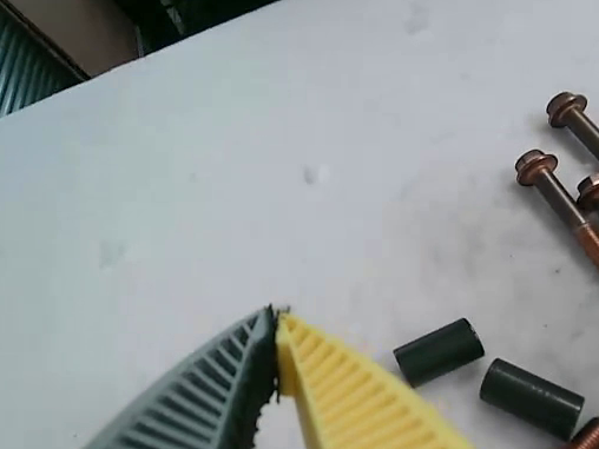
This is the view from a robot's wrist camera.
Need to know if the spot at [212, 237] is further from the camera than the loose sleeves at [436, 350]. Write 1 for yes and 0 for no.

1

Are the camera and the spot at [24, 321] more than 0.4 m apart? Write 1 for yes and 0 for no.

0

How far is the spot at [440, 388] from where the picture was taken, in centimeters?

22.3 cm.

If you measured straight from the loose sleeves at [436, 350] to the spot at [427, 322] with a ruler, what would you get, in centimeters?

2.3 cm.

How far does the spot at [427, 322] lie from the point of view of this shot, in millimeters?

241 mm.

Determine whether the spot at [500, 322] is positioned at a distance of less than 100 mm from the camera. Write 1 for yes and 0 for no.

0

